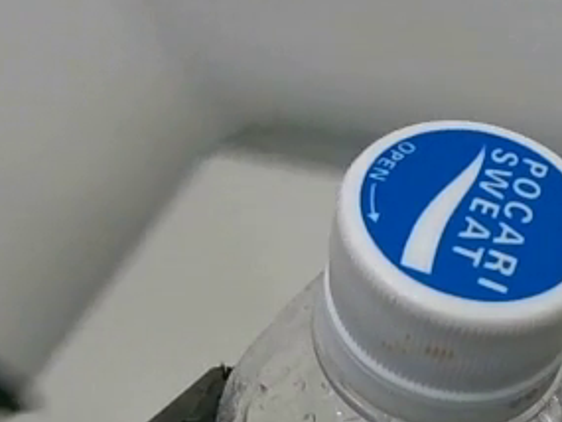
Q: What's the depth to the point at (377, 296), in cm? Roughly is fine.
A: 9 centimeters
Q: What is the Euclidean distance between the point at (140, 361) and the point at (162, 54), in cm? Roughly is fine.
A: 43 centimeters
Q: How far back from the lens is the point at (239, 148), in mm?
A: 1046 millimeters
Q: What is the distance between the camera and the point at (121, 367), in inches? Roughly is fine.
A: 34 inches
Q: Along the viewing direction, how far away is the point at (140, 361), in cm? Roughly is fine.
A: 87 centimeters
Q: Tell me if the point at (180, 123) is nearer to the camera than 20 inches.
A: no
